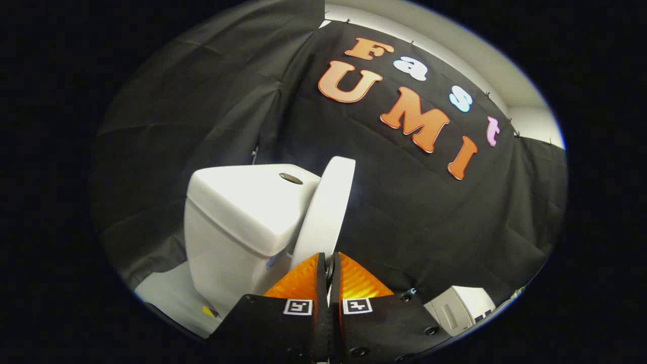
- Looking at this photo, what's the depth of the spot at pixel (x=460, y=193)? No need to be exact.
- The spot at pixel (x=460, y=193) sits about 92 centimeters away.
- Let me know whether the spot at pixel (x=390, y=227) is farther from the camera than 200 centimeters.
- no
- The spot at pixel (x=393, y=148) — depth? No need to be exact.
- The depth is 93 centimeters.
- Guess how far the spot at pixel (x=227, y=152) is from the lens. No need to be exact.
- It's about 84 centimeters away.
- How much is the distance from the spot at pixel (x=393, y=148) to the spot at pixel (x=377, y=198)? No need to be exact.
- I get 37 centimeters.
